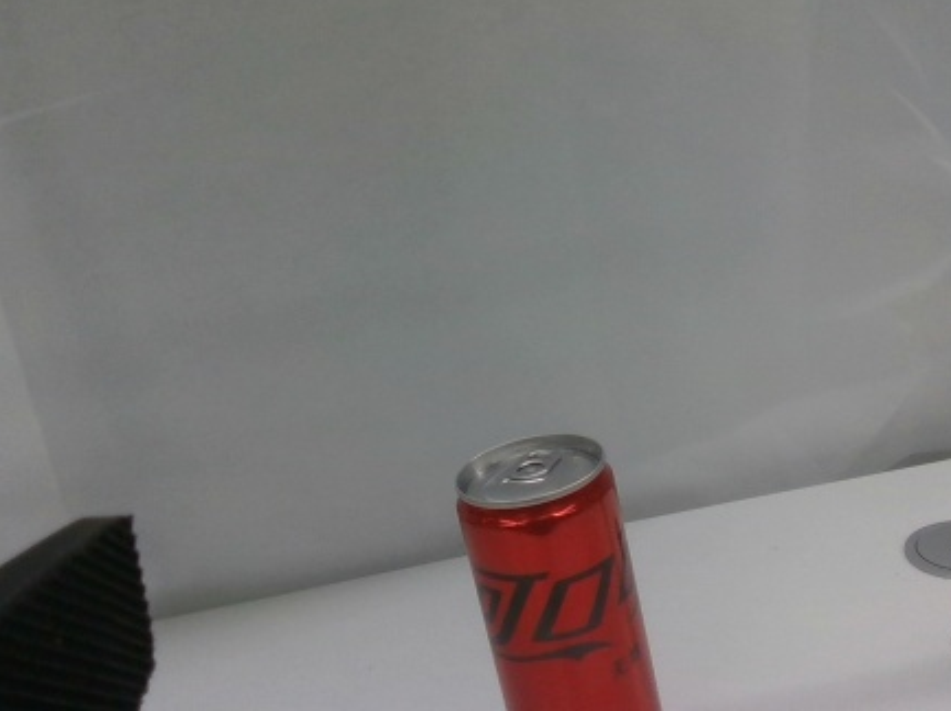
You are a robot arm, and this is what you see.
**Were both items moved onto the same ray from the camera without changing their distances, which would be the occluded one, the round grey grommet at (x=941, y=545) or the can at (x=539, y=503)?**
the round grey grommet

**Placing cropped thumbnails of the round grey grommet at (x=941, y=545) and the can at (x=539, y=503) side by side in their original left-to-right order, which would be at the left end, the round grey grommet at (x=941, y=545) or the can at (x=539, y=503)?**
the can

**Interpolating halfway from the round grey grommet at (x=941, y=545) toward the can at (x=539, y=503), is the new point to the left or right of where you started?**
left

